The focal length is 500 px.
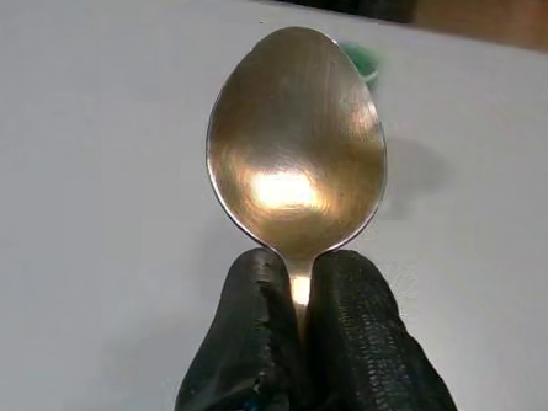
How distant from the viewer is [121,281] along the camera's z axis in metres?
0.286

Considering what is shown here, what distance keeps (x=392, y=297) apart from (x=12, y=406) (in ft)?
0.701

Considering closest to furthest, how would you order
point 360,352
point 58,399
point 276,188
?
point 360,352 < point 276,188 < point 58,399

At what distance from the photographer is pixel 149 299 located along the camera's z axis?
0.277m

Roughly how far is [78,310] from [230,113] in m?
0.191

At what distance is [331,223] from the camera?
11.9 cm

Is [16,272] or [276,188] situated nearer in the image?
[276,188]

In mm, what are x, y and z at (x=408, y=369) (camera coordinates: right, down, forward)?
(17, 21, 63)

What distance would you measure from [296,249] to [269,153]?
0.024 metres

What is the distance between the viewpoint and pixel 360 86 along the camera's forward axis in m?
0.130

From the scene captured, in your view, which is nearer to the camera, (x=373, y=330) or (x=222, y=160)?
(x=373, y=330)

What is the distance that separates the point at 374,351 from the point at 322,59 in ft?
0.278

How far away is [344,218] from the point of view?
0.120 m

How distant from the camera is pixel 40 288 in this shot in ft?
0.912

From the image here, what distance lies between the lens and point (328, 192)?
0.396 feet

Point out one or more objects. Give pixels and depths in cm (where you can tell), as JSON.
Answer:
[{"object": "spoon", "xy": [294, 142], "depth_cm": 12.2}, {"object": "mug", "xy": [357, 60]}]

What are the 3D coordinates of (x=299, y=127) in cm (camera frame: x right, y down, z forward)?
(0.6, -1.9, 12.3)

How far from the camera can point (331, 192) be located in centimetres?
12.1
